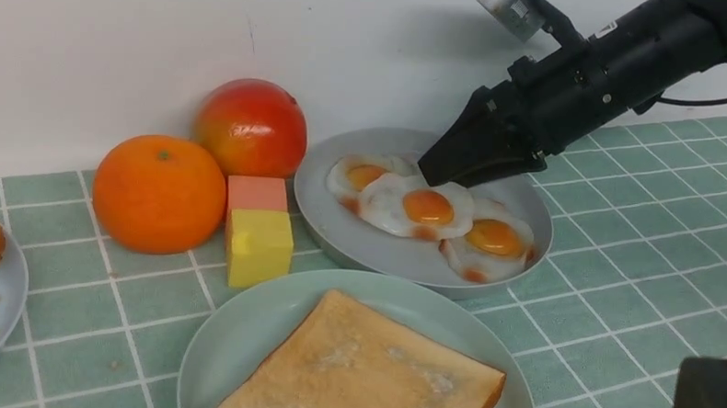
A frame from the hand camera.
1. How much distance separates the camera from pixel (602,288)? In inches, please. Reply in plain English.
In this image, the depth of pixel (602,288) is roughly 23.8 inches.
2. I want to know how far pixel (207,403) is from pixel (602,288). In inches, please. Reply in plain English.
The distance of pixel (207,403) from pixel (602,288) is about 12.2 inches.
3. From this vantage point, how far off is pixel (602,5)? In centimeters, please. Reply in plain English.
Along the camera's viewing axis, pixel (602,5) is 69.4 centimeters out.
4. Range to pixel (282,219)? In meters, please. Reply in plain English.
Pixel (282,219) appears at a camera distance of 0.516 meters.
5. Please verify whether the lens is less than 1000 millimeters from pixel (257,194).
yes
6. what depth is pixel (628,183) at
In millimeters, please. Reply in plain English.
Pixel (628,183) is at a depth of 750 millimeters.
